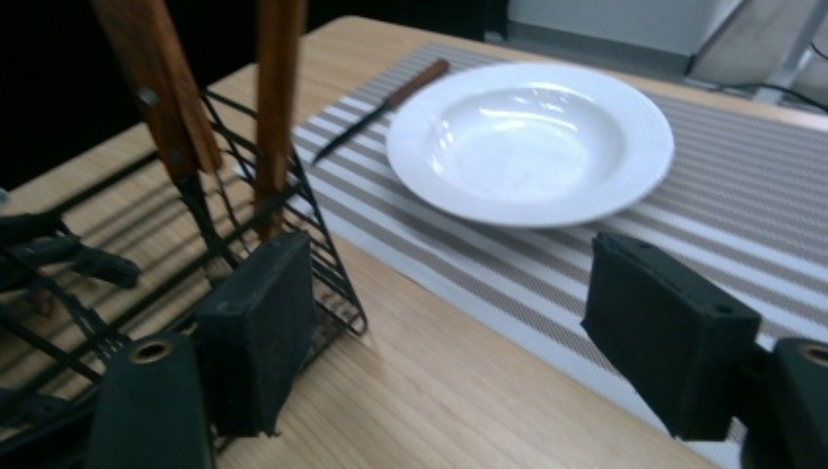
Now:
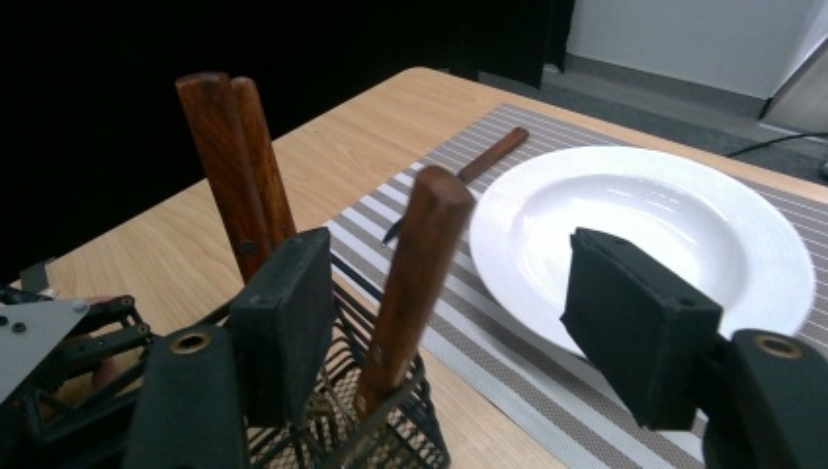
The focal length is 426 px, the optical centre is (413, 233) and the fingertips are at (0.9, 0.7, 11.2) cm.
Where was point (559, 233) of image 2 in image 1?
[471, 139]
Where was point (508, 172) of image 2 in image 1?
[424, 92]
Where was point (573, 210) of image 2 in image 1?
[484, 119]
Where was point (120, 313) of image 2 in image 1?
[48, 229]
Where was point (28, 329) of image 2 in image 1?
out of view
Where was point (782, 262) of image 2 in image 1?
[651, 139]
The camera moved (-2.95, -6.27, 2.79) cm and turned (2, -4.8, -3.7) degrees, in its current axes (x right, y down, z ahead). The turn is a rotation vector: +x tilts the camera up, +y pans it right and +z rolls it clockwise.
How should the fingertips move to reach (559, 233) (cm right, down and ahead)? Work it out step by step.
In image 1: (471, 139)
Lens distortion: small
Without the rotation = (471, 139) rotated by (-2, 4.8, 3.7) degrees = (513, 158)
Shift in y = 158 - 233 = -75 px
Pixels from centre = 158 - 233 = -75 px
Depth = (focal length × move down - pixels from centre × move ahead) / shift = (426 × (-6.27) - (-75) × 2.79) / (-75) = (-2671.02 - (-209.25)) / (-75) = -2461.77 / (-75) = 32.8 cm
Right of the camera = (x - centre x) × depth / focal length = (559 - 413) × 32.8 / 426 = 11.2 cm
Down from the camera = (y - centre y) × depth / focal length = (233 - 233) × 32.8 / 426 = 0.0 cm
Offset = (right, down, depth) - fingertips = (11.2, 0.0, 32.8) - (0.9, 0.7, 11.2) = (10.3, -0.7, 21.6) cm
Would closing now pinch that exact spot? no
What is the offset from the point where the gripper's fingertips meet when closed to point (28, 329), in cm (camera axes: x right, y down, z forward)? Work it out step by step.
In image 1: out of view, so can't triangulate
Estimated depth ≈ 19.9 cm
Right of the camera ≈ -18.2 cm
Down from the camera ≈ 4.5 cm
Offset = (right, down, depth) - fingertips = (-18.2, 4.5, 19.9) - (0.9, 0.7, 11.2) = (-19.1, 3.8, 8.7) cm
Would closing now pinch that exact spot? no
